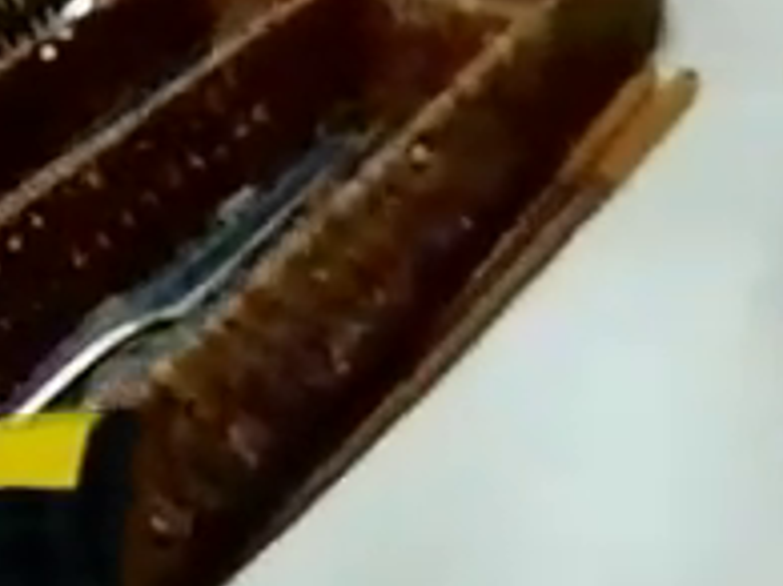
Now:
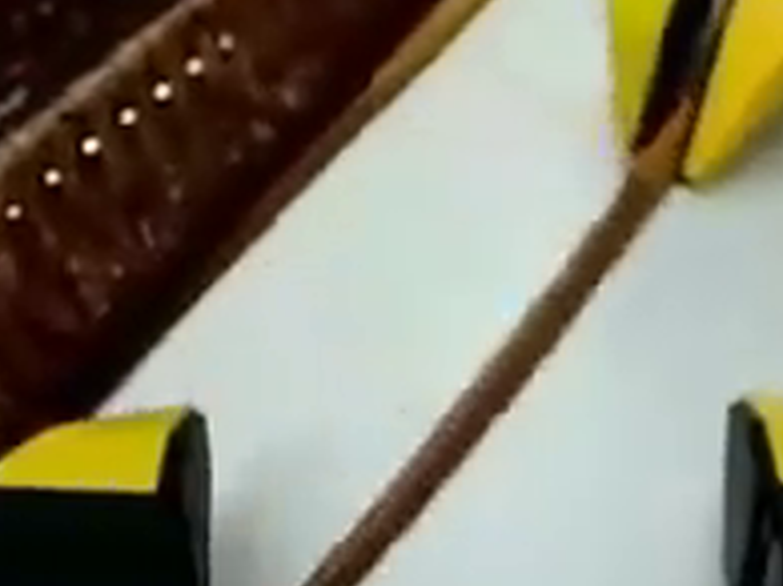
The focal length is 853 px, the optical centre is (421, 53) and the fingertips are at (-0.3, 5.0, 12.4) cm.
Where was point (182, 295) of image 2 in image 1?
[421, 376]
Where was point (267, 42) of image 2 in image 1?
[471, 151]
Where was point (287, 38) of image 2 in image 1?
[487, 147]
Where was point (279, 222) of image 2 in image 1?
[502, 319]
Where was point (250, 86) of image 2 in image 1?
[457, 188]
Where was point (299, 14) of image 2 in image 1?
[497, 126]
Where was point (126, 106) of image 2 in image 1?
[373, 212]
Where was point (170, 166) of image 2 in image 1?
[403, 259]
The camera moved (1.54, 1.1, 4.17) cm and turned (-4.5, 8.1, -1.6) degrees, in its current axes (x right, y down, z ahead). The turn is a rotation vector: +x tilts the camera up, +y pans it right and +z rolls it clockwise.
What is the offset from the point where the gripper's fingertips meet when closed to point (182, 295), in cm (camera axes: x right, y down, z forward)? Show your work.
Match in image 1: (421, 376)
Lens distortion: too large to triangulate
Estimated depth ≈ 17.0 cm
Right of the camera ≈ -5.0 cm
Down from the camera ≈ 5.1 cm
Offset = (right, down, depth) − fingertips = (-5.0, 5.1, 17.0) − (-0.3, 5.0, 12.4) = (-4.7, 0.1, 4.6) cm
Would closing now pinch that exact spot? no
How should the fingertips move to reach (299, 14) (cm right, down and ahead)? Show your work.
Match in image 1: (497, 126)
Lens distortion: small
Corrected for the turn = (497, 126) rotated by (4.5, -8.1, 1.6) degrees = (375, 59)
Parallax in x = 375 − 299 = 76 px
Pixels from centre = 375 − 421 = -46 px
Depth = (focal length × move right − pixels from centre × move ahead) / parallax = (853 × 1.54 − (-46) × 4.17) / 76 = (1313.62 − (-191.82)) / 76 = 1505.44 / 76 = 19.8 cm
Right of the camera = (x − centre x) × depth / focal length = (299 − 421) × 19.8 / 853 = -2.8 cm
Down from the camera = (y − centre y) × depth / focal length = (14 − 53) × 19.8 / 853 = -0.9 cm
Offset = (right, down, depth) − fingertips = (-2.8, -0.9, 19.8) − (-0.3, 5.0, 12.4) = (-2.5, -5.9, 7.4) cm
Would closing now pinch that exact spot? no
